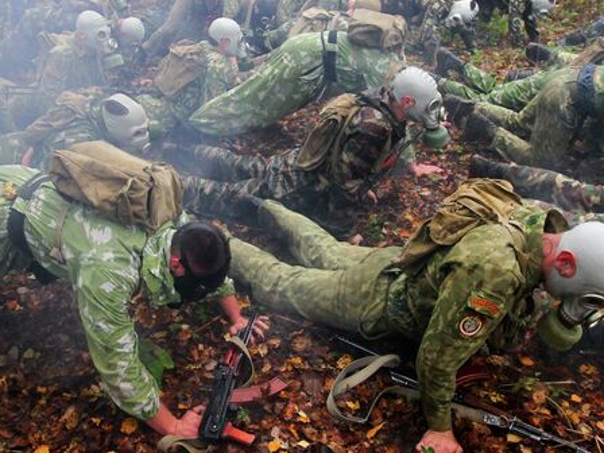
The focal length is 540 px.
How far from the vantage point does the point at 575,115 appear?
604cm

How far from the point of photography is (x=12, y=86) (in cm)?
723

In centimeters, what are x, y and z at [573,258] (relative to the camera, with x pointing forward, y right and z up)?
(305, 149, -17)

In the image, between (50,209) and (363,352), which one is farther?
(363,352)

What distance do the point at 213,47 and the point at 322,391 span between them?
16.9 feet

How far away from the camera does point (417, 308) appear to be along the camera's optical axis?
376 centimetres

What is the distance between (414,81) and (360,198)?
1.37 metres

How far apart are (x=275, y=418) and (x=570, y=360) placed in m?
2.26

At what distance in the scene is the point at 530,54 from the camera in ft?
28.2

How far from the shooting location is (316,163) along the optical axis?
532 centimetres

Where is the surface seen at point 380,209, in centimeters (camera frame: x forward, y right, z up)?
(581, 84, 19)

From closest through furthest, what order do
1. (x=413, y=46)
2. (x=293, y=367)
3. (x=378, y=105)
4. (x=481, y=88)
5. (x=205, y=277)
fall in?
1. (x=205, y=277)
2. (x=293, y=367)
3. (x=378, y=105)
4. (x=481, y=88)
5. (x=413, y=46)

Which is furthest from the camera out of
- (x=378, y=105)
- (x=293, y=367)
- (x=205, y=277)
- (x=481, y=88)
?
(x=481, y=88)

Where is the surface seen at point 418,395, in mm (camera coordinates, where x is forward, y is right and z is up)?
(3882, 806, -1169)

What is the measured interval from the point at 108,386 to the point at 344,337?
1.84 metres

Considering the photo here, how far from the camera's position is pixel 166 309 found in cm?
464

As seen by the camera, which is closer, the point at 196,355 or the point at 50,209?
the point at 50,209

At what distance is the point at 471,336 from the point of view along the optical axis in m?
3.20

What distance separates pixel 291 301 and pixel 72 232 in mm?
1846

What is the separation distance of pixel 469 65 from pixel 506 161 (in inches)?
86.6

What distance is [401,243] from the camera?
545 centimetres

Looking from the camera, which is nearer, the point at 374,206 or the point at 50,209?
the point at 50,209

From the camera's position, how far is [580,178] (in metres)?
6.47
